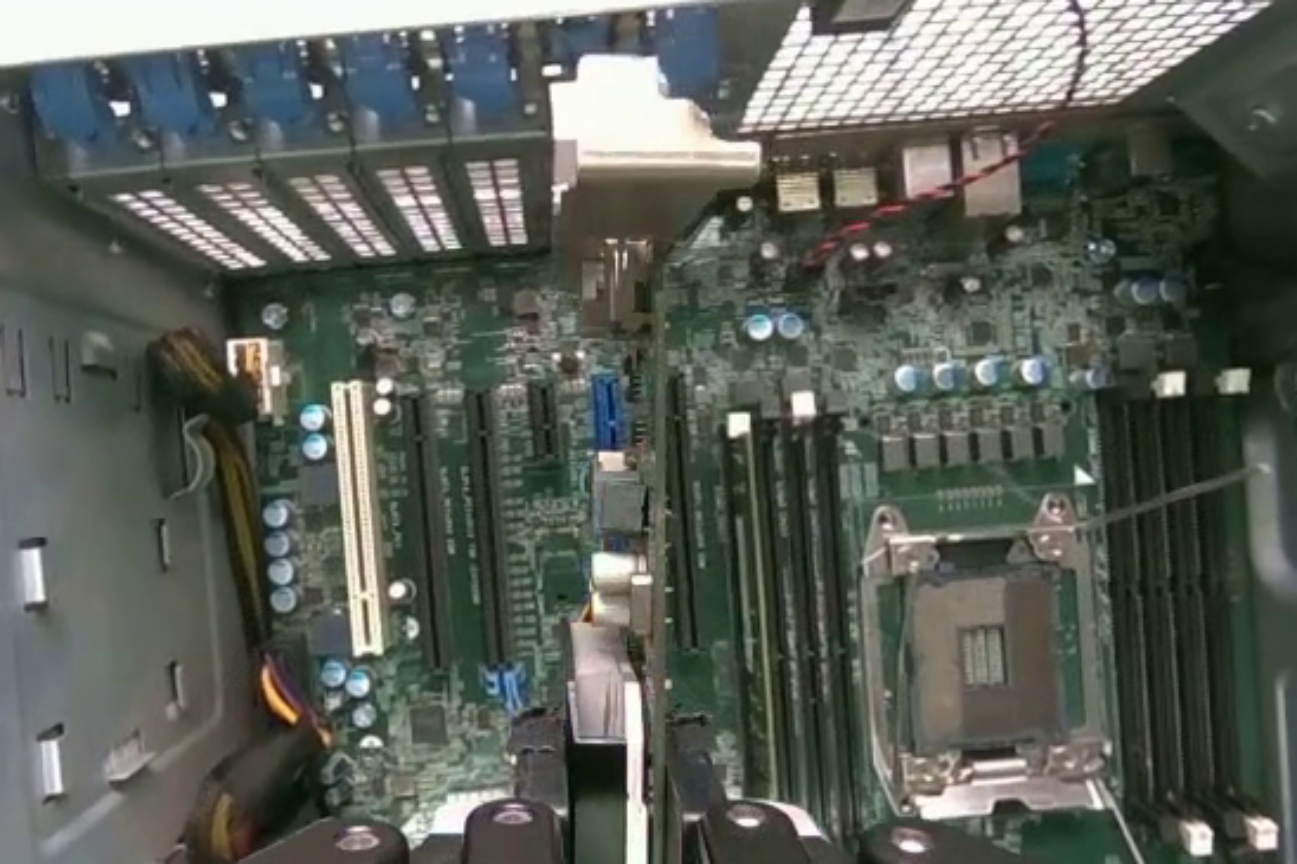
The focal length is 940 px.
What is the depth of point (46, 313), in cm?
19.6
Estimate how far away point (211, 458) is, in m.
0.26
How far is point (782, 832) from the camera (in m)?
0.11
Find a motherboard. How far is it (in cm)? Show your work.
Pixel: (910, 443)
Opposite edges: (272, 599), (1238, 550)
Size in pixels = √((1238 − 272)² + (599 − 550)²) = 967 px
True size ≈ 31.3 cm
Distance from the camera = focal length × true size ÷ size in pixels = 940 × 31.3 ÷ 967 = 30.4 cm
